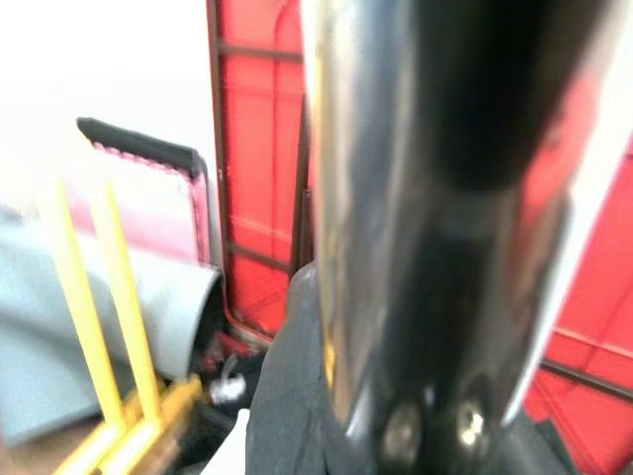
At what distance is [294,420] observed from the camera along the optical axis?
0.078 meters

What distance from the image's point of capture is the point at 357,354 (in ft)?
0.251

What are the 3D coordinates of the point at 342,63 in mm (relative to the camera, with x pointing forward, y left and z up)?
(66, -5, 27)

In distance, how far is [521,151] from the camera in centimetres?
6.3

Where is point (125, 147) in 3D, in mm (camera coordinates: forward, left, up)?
(999, 472, 206)

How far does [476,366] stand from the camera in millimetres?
73

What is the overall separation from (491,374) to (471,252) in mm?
25

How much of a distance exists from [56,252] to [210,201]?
360 millimetres

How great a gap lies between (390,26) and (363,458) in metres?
0.076

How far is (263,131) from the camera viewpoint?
763 mm

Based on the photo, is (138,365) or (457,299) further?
(138,365)

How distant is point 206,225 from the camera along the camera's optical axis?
3.215 feet

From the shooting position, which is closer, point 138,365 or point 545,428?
point 545,428

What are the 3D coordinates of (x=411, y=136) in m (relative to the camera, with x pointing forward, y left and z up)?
(0.063, -0.015, 0.015)

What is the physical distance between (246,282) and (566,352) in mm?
637

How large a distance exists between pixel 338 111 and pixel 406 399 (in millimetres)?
53

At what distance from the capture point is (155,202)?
96.4 cm

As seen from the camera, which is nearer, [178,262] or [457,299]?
[457,299]

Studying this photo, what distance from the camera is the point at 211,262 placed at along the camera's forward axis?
40.67 inches

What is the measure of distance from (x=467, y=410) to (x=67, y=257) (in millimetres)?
750

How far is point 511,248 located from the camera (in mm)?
68
